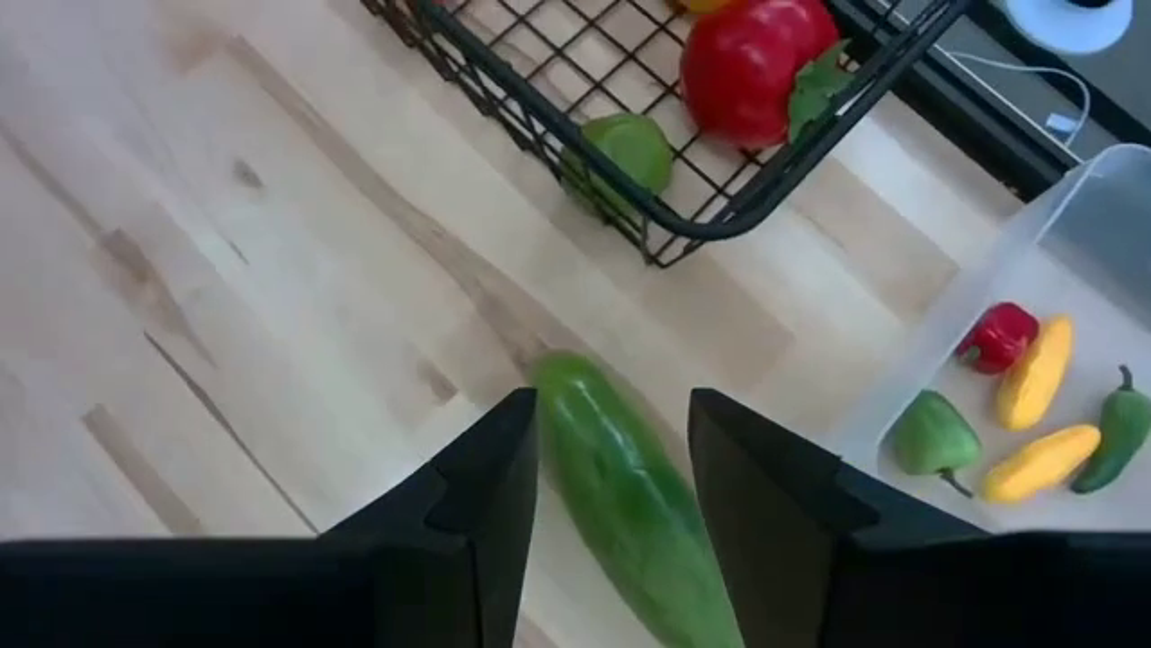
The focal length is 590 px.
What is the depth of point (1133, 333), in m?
0.285
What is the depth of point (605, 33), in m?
0.314
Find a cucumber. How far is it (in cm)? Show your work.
Position in the image: (621, 495)
Edges: (583, 540), (681, 477)
Span in the image = √((681 − 583)² + (540 − 477)²) = 117 px
Real span ≈ 4.8 cm
Depth = focal length × real span / span in the image = 590 × 4.8 / 117 = 24.2 cm
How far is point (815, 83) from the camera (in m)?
0.246
